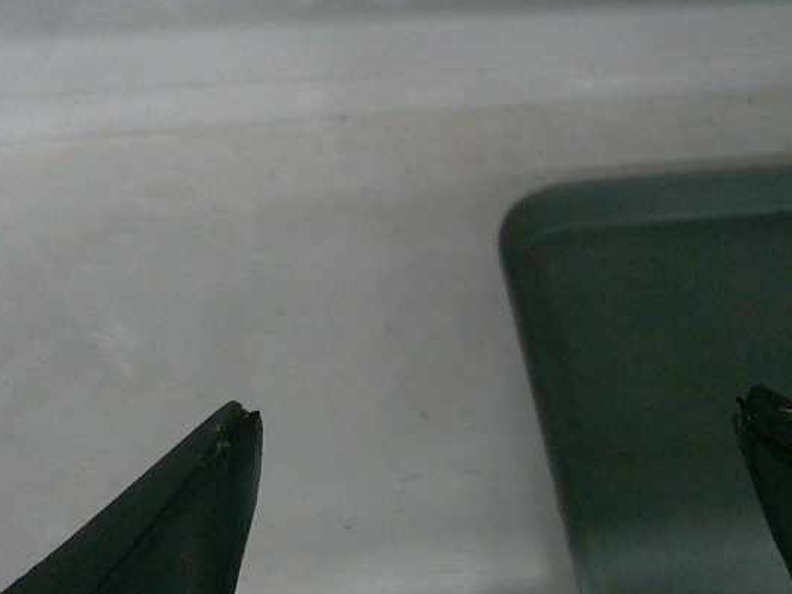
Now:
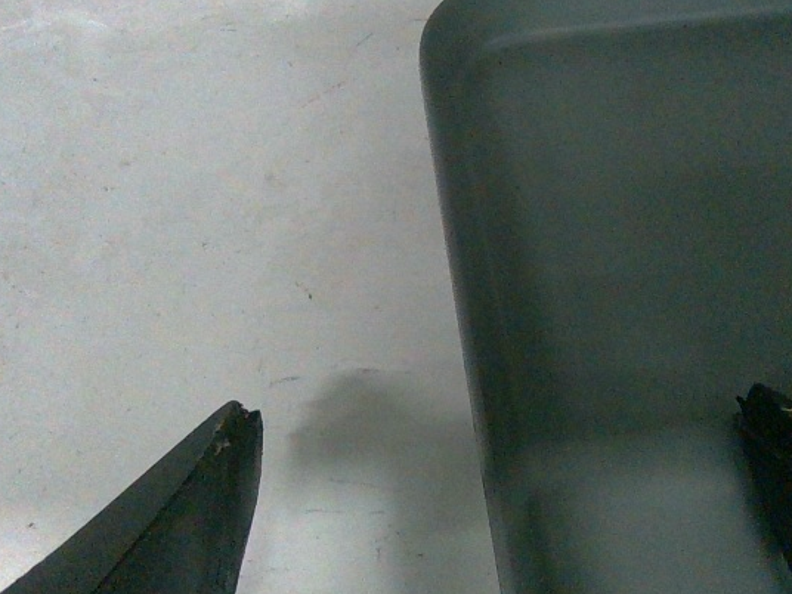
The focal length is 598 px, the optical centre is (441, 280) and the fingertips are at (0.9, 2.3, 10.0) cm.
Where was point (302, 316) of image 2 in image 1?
[420, 431]
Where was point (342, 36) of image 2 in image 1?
[429, 219]
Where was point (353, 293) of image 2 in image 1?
[456, 416]
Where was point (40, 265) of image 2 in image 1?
[226, 388]
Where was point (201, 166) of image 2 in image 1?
[335, 317]
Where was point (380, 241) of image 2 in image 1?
[472, 378]
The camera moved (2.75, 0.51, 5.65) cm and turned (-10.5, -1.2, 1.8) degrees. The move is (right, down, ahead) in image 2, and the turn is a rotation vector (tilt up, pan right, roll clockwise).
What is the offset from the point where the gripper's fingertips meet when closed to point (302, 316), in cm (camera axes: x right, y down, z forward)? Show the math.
Match in image 1: (420, 431)
Lens distortion: small
Without the rotation = (420, 431) rotated by (10.5, 1.2, -1.8) degrees = (436, 319)
Parallax in x = 436 - 302 = 134 px
Pixels from centre = 436 - 441 = -5 px
Depth = (focal length × move right - pixels from centre × move ahead) / parallax = (598 × 2.75 - (-5) × 5.65) / 134 = (1644.5 - (-28.25)) / 134 = 1672.75 / 134 = 12.5 cm
Right of the camera = (x - centre x) × depth / focal length = (302 - 441) × 12.5 / 598 = -2.9 cm
Down from the camera = (y - centre y) × depth / focal length = (316 - 280) × 12.5 / 598 = 0.8 cm
Offset = (right, down, depth) - fingertips = (-2.9, 0.8, 12.5) - (0.9, 2.3, 10.0) = (-3.8, -1.5, 2.5) cm
Between the fingers? no
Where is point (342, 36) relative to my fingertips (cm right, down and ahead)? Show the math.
Match in image 1: (429, 219)
Lens distortion: small
Without the rotation = (429, 219) rotated by (10.5, 1.2, -1.8) degrees = (438, 105)
Parallax in x = 438 - 342 = 96 px
Pixels from centre = 438 - 441 = -3 px
Depth = (focal length × move right - pixels from centre × move ahead) / parallax = (598 × 2.75 - (-3) × 5.65) / 96 = (1644.5 - (-16.95)) / 96 = 1661.45 / 96 = 17.3 cm
Right of the camera = (x - centre x) × depth / focal length = (342 - 441) × 17.3 / 598 = -2.9 cm
Down from the camera = (y - centre y) × depth / focal length = (36 - 280) × 17.3 / 598 = -7.1 cm
Offset = (right, down, depth) - fingertips = (-2.9, -7.1, 17.3) - (0.9, 2.3, 10.0) = (-3.8, -9.4, 7.3) cm
Between the fingers? no
